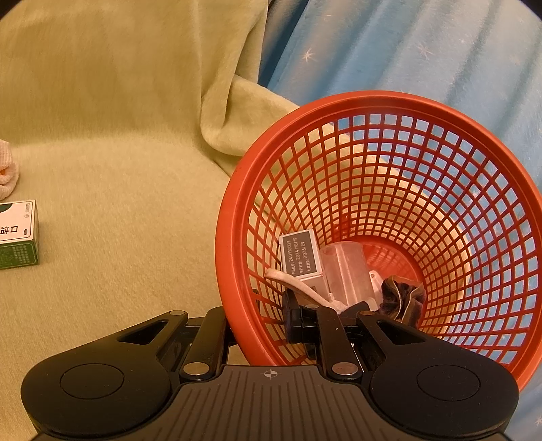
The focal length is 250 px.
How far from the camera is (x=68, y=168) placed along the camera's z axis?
0.26 meters

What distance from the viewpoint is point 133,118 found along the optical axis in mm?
294

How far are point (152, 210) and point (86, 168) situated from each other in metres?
0.13

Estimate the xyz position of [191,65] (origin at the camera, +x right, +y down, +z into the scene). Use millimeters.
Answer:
(-119, -252, 294)

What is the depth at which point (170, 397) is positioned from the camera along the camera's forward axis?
0.04 m

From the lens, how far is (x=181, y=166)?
0.39 metres

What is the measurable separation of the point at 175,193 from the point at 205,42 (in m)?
0.24

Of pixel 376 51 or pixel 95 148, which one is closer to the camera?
pixel 95 148

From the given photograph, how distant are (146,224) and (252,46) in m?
0.33

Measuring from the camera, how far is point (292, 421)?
38mm

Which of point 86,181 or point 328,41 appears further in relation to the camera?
point 328,41

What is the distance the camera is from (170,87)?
0.30 m

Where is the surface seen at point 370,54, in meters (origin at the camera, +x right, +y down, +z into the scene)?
(0.207, -0.377, 0.390)

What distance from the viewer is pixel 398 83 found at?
1.234ft

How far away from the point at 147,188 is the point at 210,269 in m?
0.16

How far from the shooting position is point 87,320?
0.16 m

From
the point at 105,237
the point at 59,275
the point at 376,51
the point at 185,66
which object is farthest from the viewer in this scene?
the point at 376,51

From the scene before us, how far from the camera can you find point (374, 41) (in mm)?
373

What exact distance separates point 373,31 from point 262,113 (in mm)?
318

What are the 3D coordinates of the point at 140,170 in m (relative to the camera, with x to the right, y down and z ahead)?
(-0.203, -0.100, 0.339)

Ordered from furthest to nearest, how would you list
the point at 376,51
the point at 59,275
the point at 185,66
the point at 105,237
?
the point at 376,51 > the point at 185,66 > the point at 105,237 > the point at 59,275

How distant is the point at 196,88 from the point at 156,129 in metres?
0.09

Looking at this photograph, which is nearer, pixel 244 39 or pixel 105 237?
pixel 105 237
